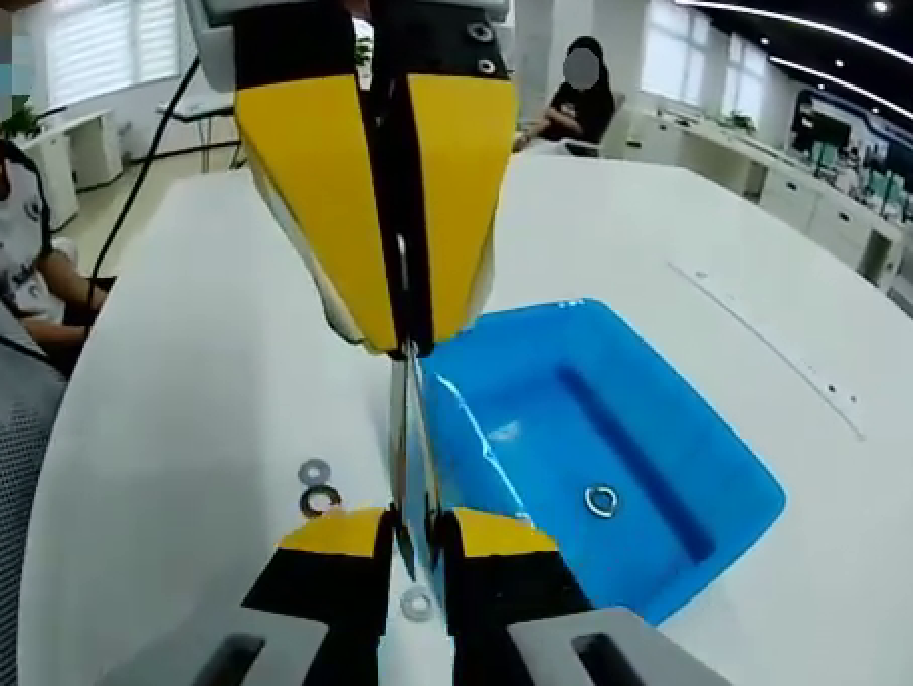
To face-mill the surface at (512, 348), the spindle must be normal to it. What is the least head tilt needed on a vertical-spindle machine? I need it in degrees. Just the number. 88
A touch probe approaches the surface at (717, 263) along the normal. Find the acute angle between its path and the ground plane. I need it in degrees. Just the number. 90
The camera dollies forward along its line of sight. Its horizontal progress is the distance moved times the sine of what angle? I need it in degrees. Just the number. 52
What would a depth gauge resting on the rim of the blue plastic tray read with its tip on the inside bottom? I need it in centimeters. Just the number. 4.9
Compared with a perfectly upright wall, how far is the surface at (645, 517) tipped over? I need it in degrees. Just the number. 90
